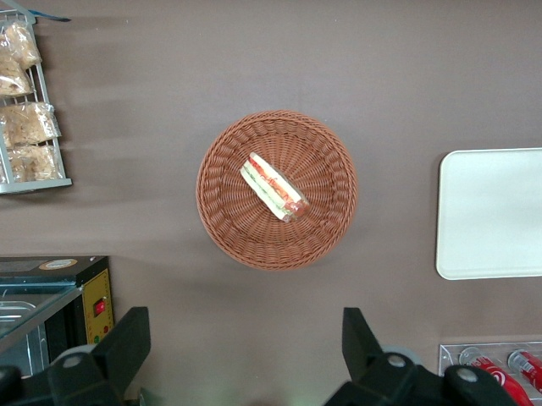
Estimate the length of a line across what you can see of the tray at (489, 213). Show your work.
Actual size ~ 25.4 cm
Edges: (489, 150), (489, 277)
Size in the image = 277 - 150 = 127 px
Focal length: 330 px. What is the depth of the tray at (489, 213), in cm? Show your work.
Distance = focal length * actual size / size in the image = 330 * 25.4 / 127 = 66.0 cm
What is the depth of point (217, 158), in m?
0.56
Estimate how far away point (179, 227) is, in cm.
63.1
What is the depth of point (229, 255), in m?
0.59
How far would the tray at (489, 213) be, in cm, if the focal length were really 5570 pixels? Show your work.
Distance = focal length * actual size / size in the image = 5570 * 25.4 / 127 = 1114.0 cm
